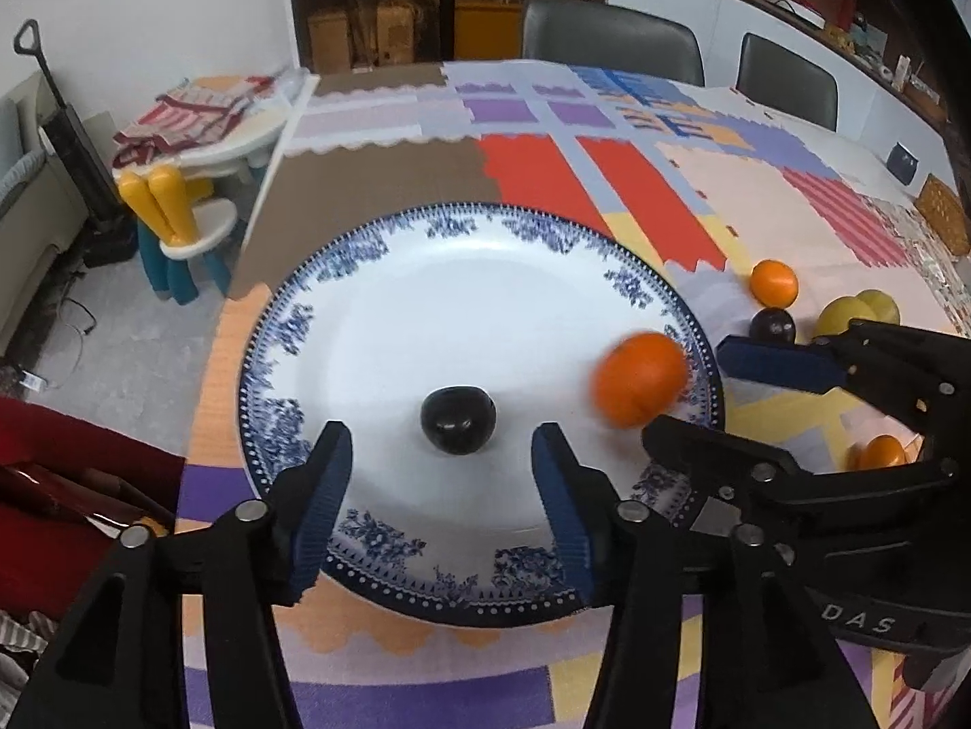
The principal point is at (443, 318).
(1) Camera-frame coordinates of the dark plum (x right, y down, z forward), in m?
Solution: (0.005, 0.034, 0.146)
